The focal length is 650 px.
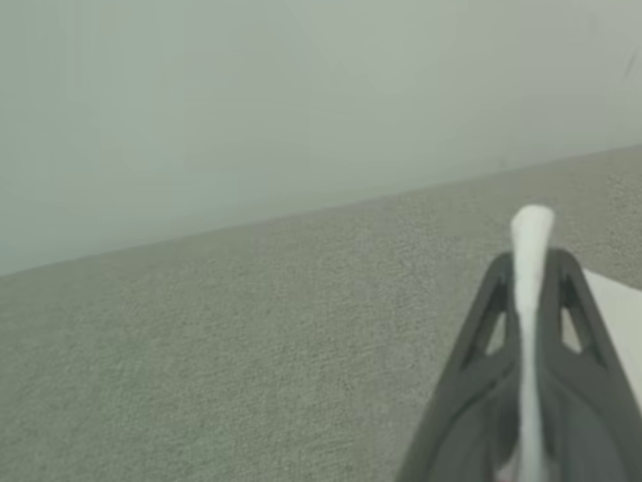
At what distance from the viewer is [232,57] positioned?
0.509 m

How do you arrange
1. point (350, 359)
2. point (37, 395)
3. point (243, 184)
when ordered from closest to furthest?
point (350, 359)
point (37, 395)
point (243, 184)

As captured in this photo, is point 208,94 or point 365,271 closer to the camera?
point 365,271

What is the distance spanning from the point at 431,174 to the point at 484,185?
0.596ft

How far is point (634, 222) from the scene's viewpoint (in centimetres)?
28.5

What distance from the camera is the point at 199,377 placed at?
0.912 ft

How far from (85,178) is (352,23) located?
0.779ft

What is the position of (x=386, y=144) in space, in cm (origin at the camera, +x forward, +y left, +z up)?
(53.7, -5.4, 7.9)

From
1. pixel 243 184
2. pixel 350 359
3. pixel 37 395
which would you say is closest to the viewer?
pixel 350 359

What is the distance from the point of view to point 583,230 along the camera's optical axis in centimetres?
29.2

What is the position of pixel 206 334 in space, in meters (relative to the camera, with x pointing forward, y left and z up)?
(0.303, 0.047, -0.041)

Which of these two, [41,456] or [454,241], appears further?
[454,241]

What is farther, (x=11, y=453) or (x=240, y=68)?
(x=240, y=68)

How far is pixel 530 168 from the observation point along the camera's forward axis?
1.244 feet

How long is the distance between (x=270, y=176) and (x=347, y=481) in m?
0.368

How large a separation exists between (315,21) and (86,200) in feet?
0.748

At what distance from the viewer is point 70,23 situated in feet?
1.654

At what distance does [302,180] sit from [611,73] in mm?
273

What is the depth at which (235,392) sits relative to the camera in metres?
0.263

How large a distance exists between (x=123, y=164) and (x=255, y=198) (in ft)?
0.321

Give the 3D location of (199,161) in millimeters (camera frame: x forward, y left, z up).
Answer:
(550, 89, 62)

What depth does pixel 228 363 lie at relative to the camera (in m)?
0.280

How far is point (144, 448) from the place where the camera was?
9.95 inches
